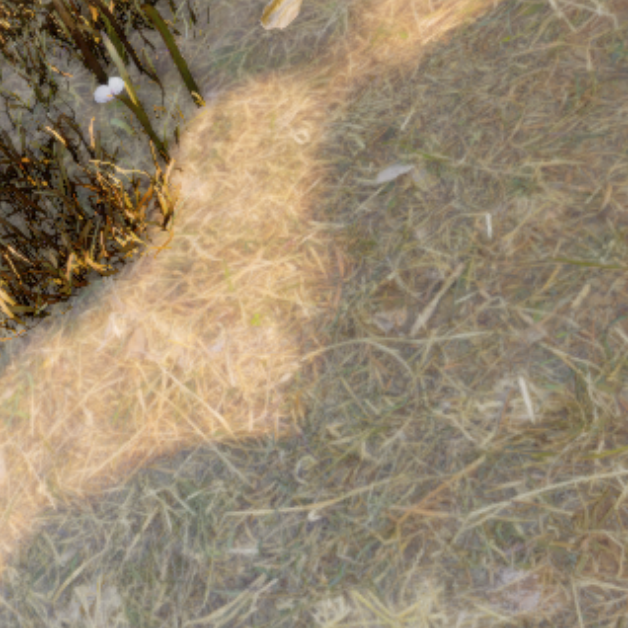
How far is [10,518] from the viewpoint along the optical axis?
3667mm

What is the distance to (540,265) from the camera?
3.54m

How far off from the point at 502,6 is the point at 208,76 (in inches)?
81.6

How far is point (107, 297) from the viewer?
435 cm

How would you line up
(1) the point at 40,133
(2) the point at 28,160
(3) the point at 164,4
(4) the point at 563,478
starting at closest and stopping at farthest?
(4) the point at 563,478, (2) the point at 28,160, (1) the point at 40,133, (3) the point at 164,4

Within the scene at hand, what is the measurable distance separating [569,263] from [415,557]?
1654mm

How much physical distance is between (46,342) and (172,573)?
6.64 ft

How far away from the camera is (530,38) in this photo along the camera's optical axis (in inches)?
177

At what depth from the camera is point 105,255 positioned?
13.9ft

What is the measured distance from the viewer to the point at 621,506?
108 inches

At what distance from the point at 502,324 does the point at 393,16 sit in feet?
8.74

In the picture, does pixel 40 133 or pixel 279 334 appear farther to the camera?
pixel 40 133

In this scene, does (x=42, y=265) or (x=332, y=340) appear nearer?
(x=332, y=340)

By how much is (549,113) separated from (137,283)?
2.64 metres

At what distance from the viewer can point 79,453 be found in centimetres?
376

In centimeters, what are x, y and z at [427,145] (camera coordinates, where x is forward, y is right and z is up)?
(426, 63, 96)

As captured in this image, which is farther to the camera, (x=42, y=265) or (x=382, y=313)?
(x=42, y=265)

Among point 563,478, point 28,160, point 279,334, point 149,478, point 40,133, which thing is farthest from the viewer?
point 40,133

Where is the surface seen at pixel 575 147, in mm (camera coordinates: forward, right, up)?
(3903, 1337, 823)

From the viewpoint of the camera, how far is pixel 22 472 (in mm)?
3813

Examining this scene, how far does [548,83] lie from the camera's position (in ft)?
13.9

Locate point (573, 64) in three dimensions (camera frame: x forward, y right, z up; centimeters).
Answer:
(425, 141, 134)

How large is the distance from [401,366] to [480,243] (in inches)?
31.7
